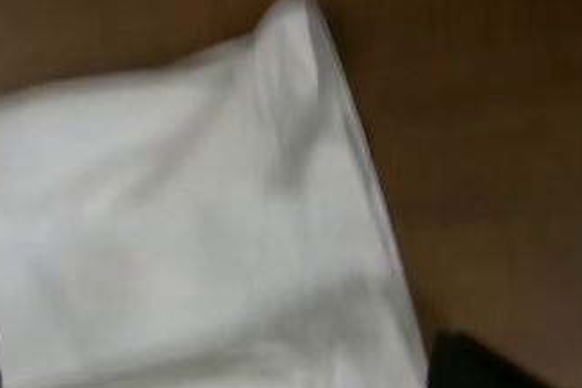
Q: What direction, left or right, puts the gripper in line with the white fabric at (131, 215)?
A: Left
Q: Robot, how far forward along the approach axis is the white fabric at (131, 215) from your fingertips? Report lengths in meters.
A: 0.150m
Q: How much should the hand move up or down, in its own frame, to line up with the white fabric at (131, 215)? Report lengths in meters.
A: 0.066m down
